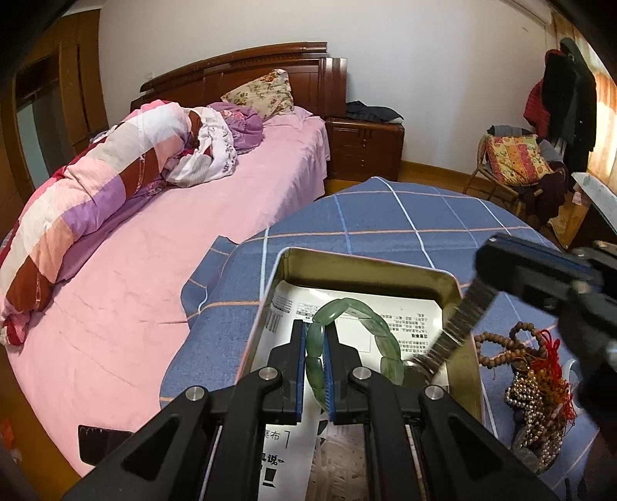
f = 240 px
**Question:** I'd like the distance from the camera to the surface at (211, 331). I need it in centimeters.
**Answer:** I'd say 18.0 cm.

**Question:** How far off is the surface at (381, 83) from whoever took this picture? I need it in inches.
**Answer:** 53.7 in, roughly.

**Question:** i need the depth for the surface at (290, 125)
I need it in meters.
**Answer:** Maybe 1.229 m.

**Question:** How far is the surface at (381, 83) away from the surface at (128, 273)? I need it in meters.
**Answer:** My estimate is 1.948 m.

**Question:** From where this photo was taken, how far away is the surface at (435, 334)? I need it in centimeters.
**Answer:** That's 18.0 cm.

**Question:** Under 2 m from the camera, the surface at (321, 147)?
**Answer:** Yep

